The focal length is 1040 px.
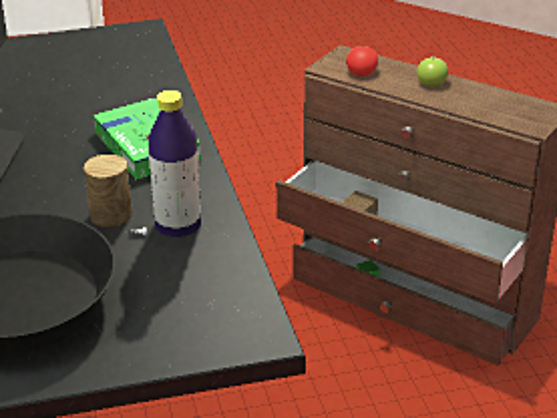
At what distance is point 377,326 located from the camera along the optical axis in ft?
8.306

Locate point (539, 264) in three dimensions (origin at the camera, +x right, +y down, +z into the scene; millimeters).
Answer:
(583, 123, 2400)

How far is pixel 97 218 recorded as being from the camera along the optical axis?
1364 mm

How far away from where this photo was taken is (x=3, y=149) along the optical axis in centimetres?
151.8

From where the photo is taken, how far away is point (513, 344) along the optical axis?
2.436 meters

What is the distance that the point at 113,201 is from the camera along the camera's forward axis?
4.422 ft

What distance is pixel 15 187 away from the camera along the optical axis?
145.0 centimetres

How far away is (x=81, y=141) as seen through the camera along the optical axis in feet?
5.101

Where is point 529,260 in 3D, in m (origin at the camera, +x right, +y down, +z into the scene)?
(0.542, 0.110, 2.320)

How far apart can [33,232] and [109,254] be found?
13.1 centimetres

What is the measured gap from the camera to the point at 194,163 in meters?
1.306
